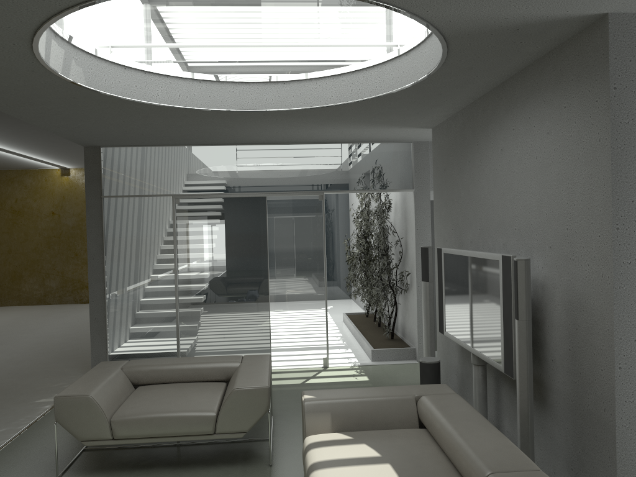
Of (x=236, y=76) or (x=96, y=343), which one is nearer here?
(x=236, y=76)

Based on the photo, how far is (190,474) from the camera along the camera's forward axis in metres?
3.79

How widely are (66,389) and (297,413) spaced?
200 centimetres

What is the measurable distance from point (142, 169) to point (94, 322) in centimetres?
189

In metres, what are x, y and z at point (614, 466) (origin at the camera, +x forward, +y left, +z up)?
(2.79, -1.50, -1.16)

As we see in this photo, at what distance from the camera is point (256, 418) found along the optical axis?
12.7 ft

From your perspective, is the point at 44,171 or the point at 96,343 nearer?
the point at 96,343

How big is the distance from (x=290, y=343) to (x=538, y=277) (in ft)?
12.0

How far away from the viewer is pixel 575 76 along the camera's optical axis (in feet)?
10.0

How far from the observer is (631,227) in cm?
276

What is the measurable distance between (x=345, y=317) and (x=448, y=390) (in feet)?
19.1

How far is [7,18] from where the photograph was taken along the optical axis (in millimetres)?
2597

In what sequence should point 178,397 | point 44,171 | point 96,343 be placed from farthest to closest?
point 44,171 → point 96,343 → point 178,397

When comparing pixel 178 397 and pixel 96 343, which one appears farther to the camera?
pixel 96 343

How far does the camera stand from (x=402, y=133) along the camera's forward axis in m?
6.10

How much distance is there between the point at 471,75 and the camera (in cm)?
381

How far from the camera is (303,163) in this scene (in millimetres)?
6612

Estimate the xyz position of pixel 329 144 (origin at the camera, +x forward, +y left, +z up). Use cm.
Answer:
(663, -14, 113)

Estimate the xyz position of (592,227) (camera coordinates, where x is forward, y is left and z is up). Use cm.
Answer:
(293, -146, 6)

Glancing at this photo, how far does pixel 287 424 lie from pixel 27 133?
22.0ft

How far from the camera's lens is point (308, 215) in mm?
6587

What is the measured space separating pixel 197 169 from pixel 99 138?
1129mm

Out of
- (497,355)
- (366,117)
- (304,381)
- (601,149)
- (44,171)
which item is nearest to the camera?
(601,149)
